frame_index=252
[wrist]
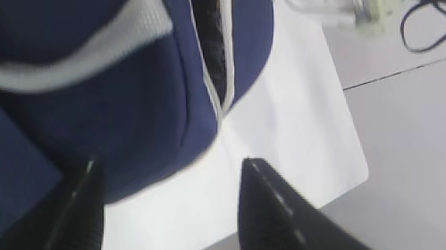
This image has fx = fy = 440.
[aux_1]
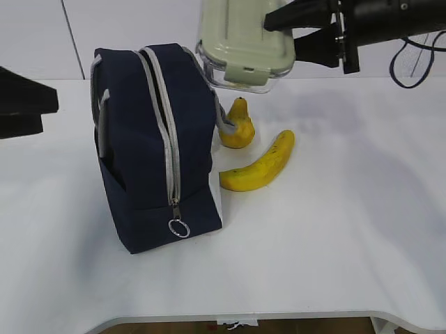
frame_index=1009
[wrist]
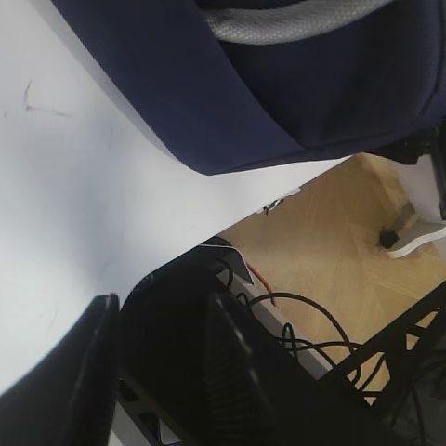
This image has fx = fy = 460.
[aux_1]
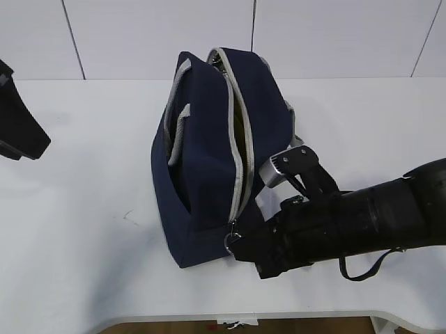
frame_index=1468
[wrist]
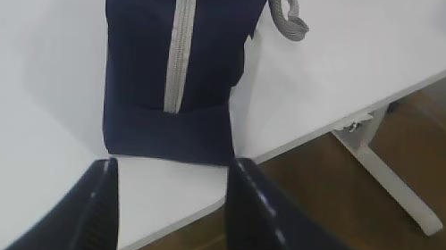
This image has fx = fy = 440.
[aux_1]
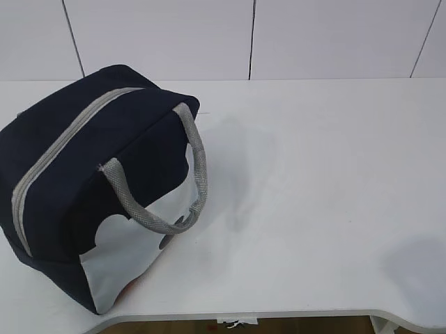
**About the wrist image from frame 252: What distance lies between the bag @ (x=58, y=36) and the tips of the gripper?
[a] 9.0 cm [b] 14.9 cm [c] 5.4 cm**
a

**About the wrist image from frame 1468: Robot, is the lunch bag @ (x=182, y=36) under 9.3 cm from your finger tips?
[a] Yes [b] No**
b

